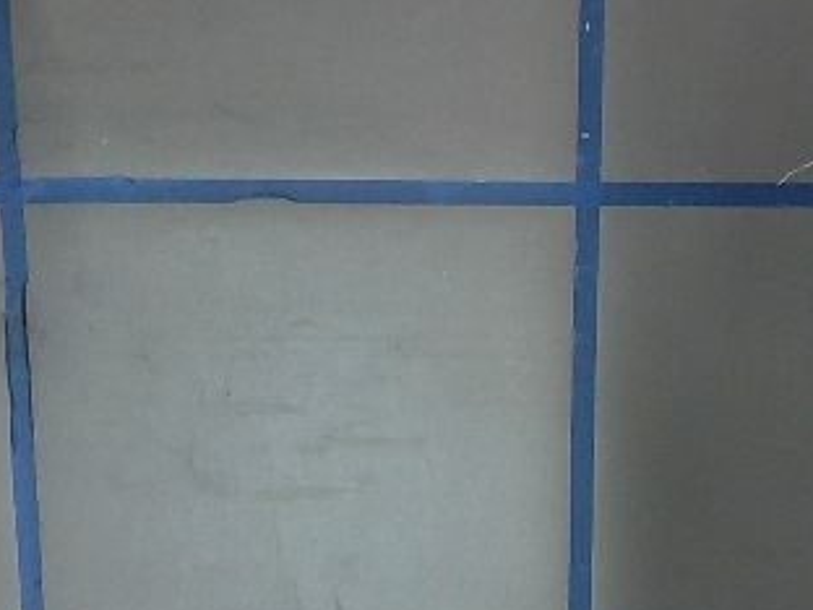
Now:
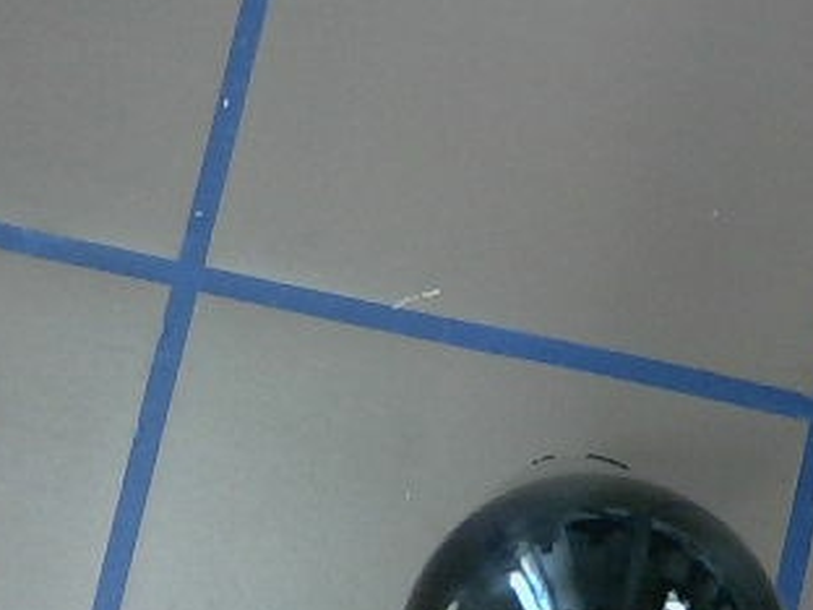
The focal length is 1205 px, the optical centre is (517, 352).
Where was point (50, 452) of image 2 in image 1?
[502, 370]
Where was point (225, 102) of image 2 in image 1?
[586, 26]
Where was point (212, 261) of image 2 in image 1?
[606, 176]
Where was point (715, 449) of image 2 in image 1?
out of view
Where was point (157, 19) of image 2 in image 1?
out of view
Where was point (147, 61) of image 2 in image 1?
[508, 3]
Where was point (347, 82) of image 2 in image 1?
out of view
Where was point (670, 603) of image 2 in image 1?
out of view
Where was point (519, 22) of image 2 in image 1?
out of view
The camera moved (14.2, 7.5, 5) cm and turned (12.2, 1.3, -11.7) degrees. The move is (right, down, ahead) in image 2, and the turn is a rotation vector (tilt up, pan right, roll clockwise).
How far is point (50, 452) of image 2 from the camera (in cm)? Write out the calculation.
Same point in image 1: (502, 370)
Lens distortion: small
Without the rotation = (502, 370) rotated by (-12.2, -1.3, 11.7) degrees = (444, 623)
Parallax in x = 444 - 50 = 394 px
Pixels from centre = 444 - 517 = -73 px
Depth = (focal length · move right - pixels from centre · move ahead) / parallax = (1205 · 14.2 - (-73) · 5) / 394 = (17111 - (-365)) / 394 = 17476 / 394 = 44.4 cm
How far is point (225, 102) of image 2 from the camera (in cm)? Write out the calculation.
Same point in image 1: (586, 26)
Lens distortion: small
Without the rotation = (586, 26) rotated by (-12.2, -1.3, 11.7) degrees = (594, 306)
Parallax in x = 594 - 225 = 369 px
Pixels from centre = 594 - 517 = 77 px
Depth = (focal length · move right - pixels from centre · move ahead) / parallax = (1205 · 14.2 - 77 · 5) / 369 = (17111 - 385) / 369 = 16726 / 369 = 45.3 cm
